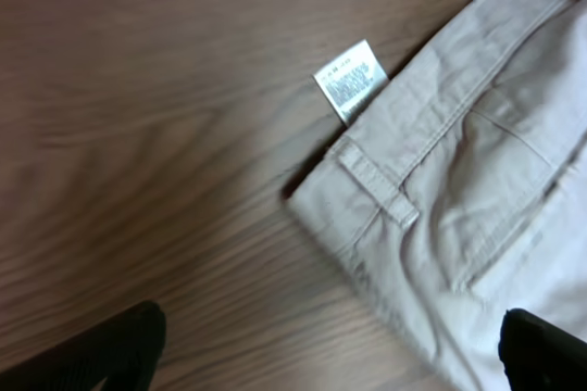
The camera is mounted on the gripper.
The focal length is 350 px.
**The white label @ [350, 79] is how far from the camera, in inches? Round it. Reply in plain English.**
About 8 inches.

**Before the grasp: does the white label @ [350, 79] fit within a 1 inch grip aperture? Write 1 for yes and 0 for no.**
0

